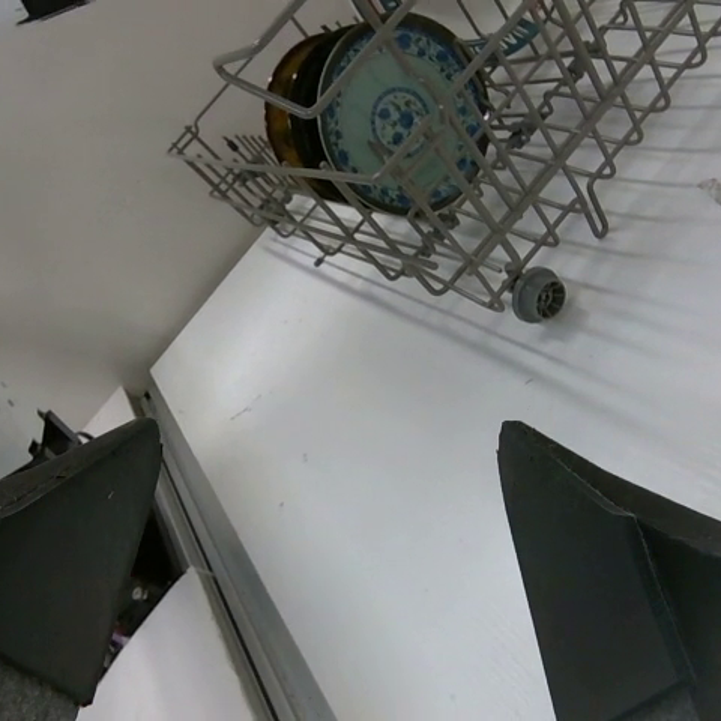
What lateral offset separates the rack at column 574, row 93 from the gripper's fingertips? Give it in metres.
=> Right by 0.175 m.
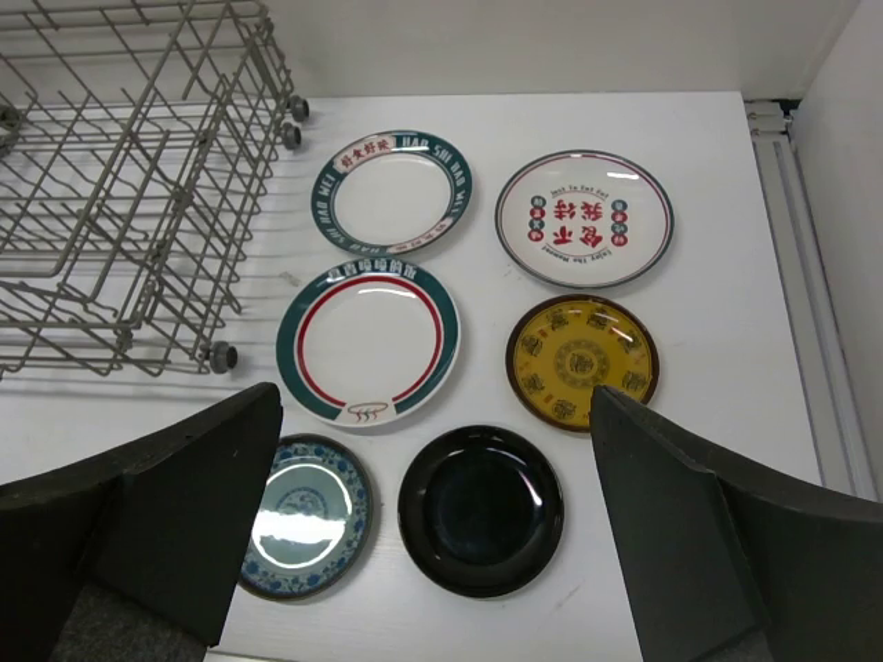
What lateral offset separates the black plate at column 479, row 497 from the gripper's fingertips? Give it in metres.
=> Right by 0.029 m.
